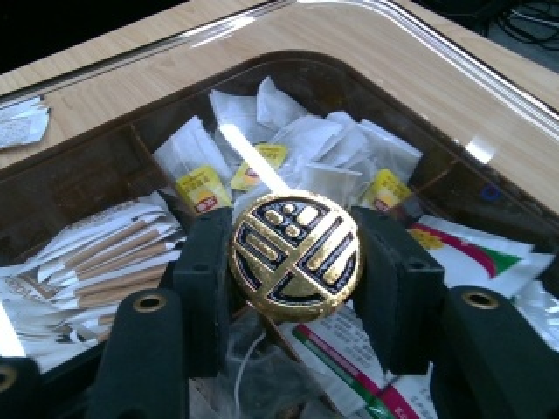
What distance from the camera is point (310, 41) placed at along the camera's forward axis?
35.5 cm

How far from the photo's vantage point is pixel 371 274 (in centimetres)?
8.3

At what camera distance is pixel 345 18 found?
1.242 ft

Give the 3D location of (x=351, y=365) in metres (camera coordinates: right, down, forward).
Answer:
(0.028, 0.061, 0.149)

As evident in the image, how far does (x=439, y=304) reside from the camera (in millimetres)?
72

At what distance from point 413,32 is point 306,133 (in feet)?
0.75

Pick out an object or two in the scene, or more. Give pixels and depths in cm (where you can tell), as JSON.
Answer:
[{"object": "clear lid", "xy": [448, 53]}, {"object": "round knob", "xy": [294, 255], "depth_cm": 8.4}]

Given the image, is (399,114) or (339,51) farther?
(339,51)

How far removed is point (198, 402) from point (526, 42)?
6.039 ft

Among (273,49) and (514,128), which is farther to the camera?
(273,49)

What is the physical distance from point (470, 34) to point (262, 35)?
0.19m

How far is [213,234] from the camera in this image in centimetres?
8.3

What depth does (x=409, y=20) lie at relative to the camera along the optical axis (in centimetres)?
37.7

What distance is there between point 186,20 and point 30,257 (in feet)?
0.96

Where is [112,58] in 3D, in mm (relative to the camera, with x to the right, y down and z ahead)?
(-154, -139, 340)

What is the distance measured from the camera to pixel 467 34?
363 millimetres

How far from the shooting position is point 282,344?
0.14m

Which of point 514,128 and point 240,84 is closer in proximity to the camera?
point 240,84
